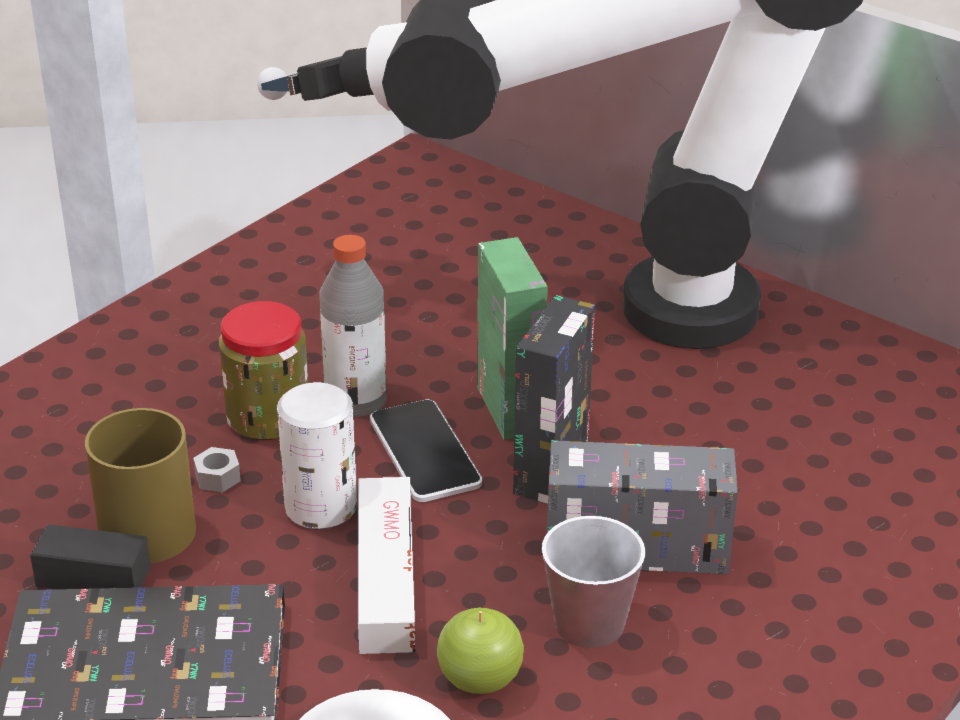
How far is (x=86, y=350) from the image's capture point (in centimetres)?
185.8

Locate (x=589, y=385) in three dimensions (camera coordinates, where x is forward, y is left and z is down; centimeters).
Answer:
(167.9, -10.2, 2.4)

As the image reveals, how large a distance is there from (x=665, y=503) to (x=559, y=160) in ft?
2.197

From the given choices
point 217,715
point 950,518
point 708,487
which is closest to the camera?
point 217,715

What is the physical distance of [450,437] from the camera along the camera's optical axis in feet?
5.671

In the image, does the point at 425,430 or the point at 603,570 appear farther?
the point at 425,430

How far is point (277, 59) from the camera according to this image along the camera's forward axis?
12.603 feet

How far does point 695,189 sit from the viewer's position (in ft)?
5.799

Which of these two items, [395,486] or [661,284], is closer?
[395,486]

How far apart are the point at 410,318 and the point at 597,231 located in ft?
0.897

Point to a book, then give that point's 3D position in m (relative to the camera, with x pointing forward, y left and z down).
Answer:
(144, 654), at (1.465, 0.272, 0.239)

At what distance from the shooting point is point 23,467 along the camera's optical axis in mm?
1701

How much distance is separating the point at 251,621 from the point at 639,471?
0.353m

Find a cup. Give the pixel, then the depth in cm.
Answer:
(593, 561), 153.6 cm

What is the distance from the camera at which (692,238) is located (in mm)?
1800

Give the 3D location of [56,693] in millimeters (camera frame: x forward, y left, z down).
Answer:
(1429, 335, 264)

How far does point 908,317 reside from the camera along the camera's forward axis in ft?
6.201

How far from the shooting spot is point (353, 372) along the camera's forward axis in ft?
5.700

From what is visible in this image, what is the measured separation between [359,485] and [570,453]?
198 millimetres
